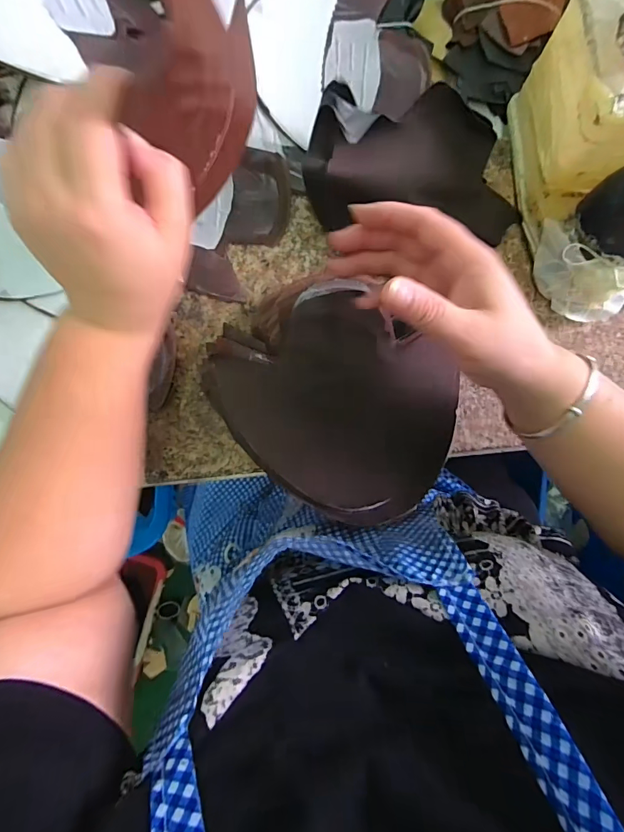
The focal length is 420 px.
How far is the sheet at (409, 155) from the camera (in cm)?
37.1
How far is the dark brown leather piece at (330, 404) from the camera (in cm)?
33.1
